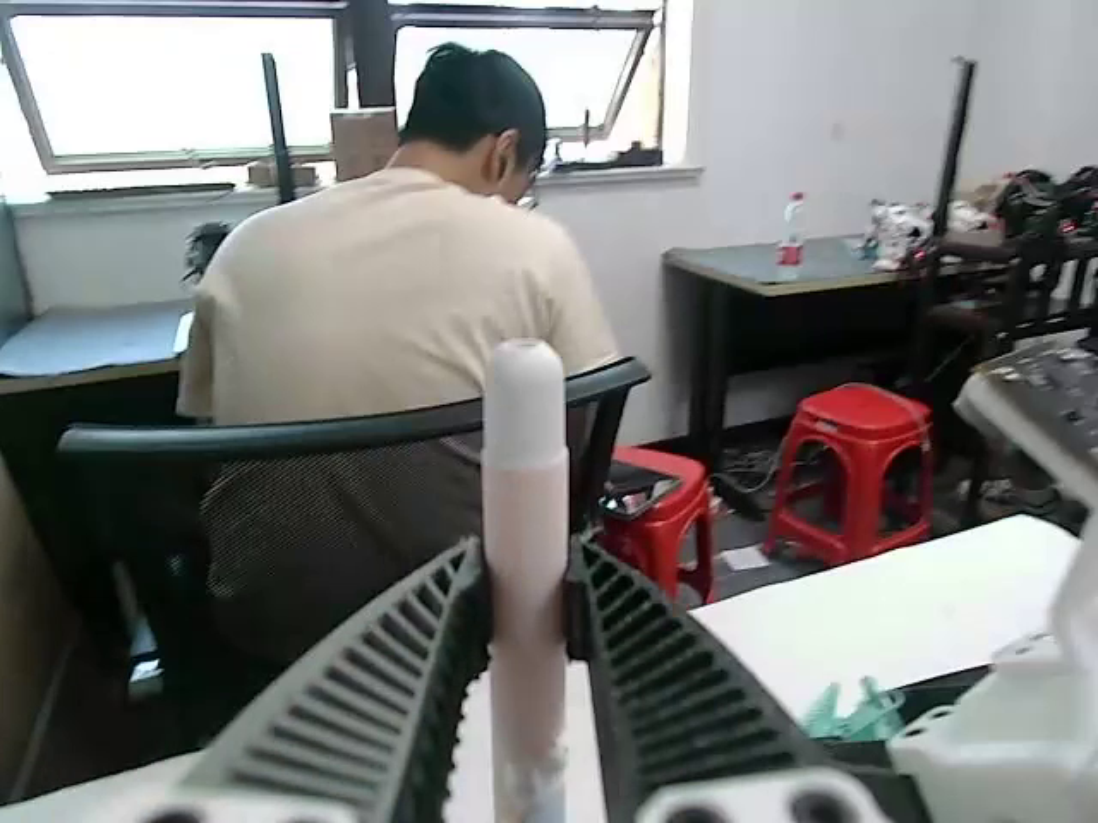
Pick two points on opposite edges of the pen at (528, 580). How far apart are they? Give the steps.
Actual size ≈ 1.1 cm
Edge pixels: (491, 580), (561, 580)
Size in pixels = 561 − 491 = 70 px
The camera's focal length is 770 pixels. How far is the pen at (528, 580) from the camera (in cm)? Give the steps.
Distance from the camera = focal length × actual size / size in pixels = 770 × 1.1 / 70 = 12.1 cm
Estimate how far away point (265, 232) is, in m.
0.810
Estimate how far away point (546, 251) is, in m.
0.833
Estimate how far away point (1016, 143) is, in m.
2.739
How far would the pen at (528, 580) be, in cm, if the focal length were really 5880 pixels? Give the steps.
Distance from the camera = focal length × actual size / size in pixels = 5880 × 1.1 / 70 = 92.4 cm
